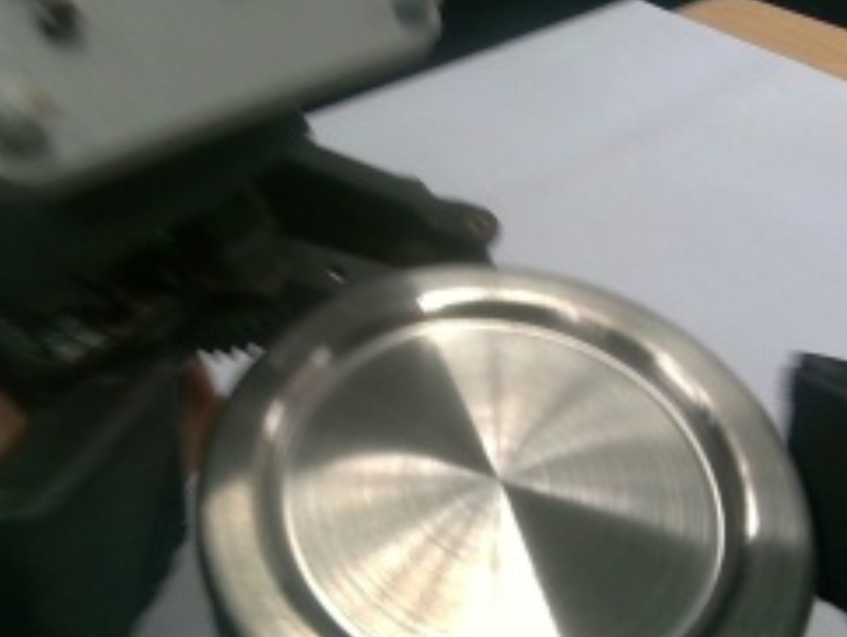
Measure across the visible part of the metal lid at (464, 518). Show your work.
Actual span ≈ 6.4 cm
Edge pixels: (201, 518), (806, 518)
Span in pixels = 806 - 201 = 605 px
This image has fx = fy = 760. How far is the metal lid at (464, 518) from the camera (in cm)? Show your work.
Distance from the camera = focal length * actual span / span in pixels = 760 * 6.4 / 605 = 8.0 cm
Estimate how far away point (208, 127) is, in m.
0.079
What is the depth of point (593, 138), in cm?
43.6
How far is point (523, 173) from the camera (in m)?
0.419
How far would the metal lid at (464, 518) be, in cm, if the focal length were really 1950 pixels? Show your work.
Distance from the camera = focal length * actual span / span in pixels = 1950 * 6.4 / 605 = 20.6 cm
